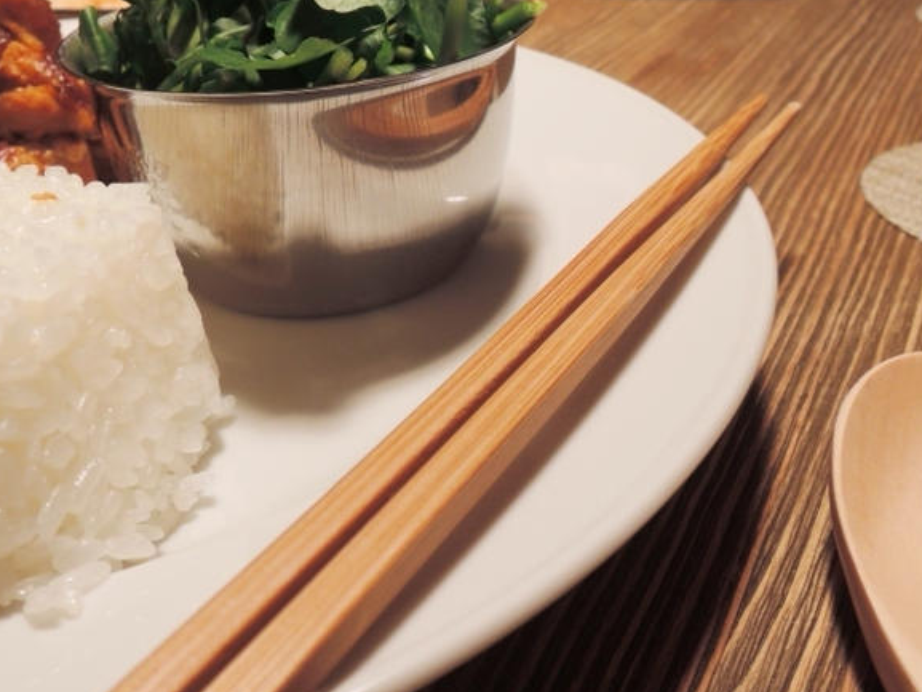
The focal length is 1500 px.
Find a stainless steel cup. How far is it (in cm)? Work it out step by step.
Location: (318, 181)
Opposite edges: (117, 178), (500, 171)
Span in pixels = √((500 − 117)² + (178 − 171)²) = 383 px
Actual span ≈ 7.3 cm
Distance from the camera = focal length × actual span ÷ span in pixels = 1500 × 7.3 ÷ 383 = 28.6 cm
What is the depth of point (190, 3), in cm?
28.5
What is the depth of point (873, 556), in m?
0.228
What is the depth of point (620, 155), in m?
0.326
